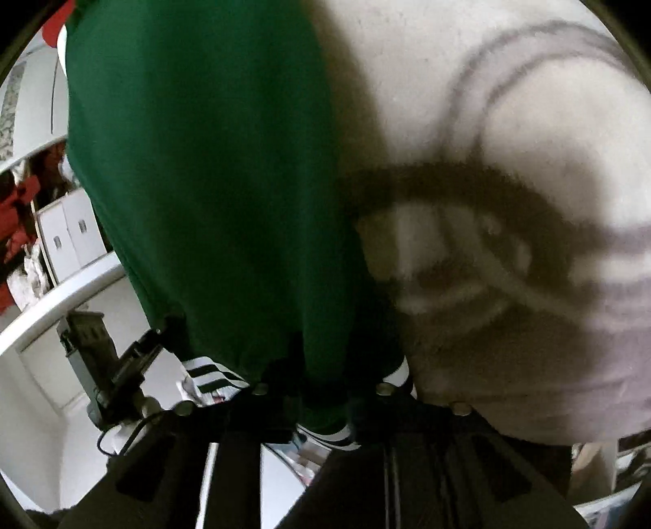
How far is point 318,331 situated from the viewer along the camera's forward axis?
96mm

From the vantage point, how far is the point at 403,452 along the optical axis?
0.163 ft

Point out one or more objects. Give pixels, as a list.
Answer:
- blanket [509,122]

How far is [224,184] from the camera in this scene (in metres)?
0.100

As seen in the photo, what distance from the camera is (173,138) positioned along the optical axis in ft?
0.309
